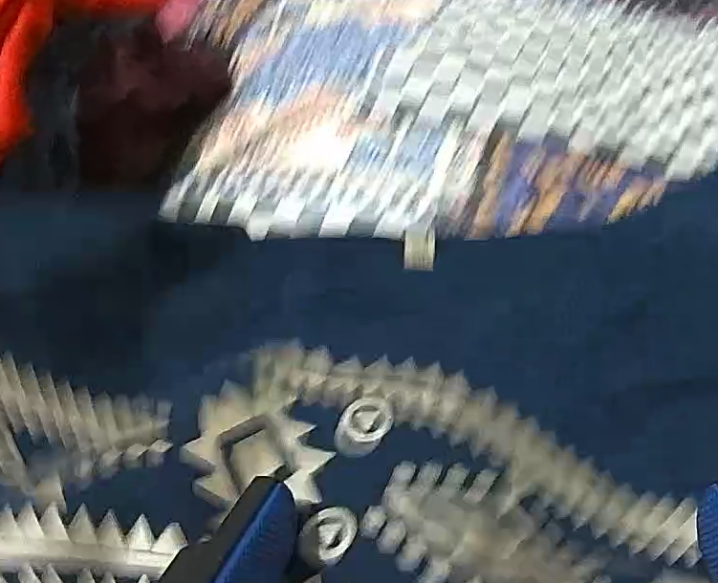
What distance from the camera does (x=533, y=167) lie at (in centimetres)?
29.7

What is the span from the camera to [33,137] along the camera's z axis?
0.256 metres

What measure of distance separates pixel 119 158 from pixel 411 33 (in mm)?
210

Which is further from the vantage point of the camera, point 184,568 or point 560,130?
point 560,130

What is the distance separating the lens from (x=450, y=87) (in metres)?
0.329

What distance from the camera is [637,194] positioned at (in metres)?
0.280

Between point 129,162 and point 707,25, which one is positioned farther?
point 707,25

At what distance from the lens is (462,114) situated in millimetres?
319

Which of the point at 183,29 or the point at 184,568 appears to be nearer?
the point at 184,568

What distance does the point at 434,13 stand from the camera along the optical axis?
0.421 metres

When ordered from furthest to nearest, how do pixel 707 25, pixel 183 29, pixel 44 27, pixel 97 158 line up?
pixel 183 29
pixel 707 25
pixel 97 158
pixel 44 27

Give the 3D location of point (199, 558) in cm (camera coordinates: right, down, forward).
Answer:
(-2.7, 4.1, 8.6)

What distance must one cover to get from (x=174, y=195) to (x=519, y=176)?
0.211 m

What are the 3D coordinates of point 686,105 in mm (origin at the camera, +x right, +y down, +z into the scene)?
(209, -128, 333)

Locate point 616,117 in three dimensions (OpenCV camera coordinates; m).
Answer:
(0.148, -0.107, 0.317)

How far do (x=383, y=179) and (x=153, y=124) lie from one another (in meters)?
0.150

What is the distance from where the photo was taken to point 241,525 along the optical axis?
0.095m

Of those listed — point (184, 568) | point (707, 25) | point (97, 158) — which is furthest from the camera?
point (707, 25)

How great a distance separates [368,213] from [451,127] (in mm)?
68

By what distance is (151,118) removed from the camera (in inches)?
13.17

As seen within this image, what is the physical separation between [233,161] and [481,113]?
14.9cm

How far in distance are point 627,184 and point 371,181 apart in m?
0.136

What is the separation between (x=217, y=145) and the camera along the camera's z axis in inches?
14.48
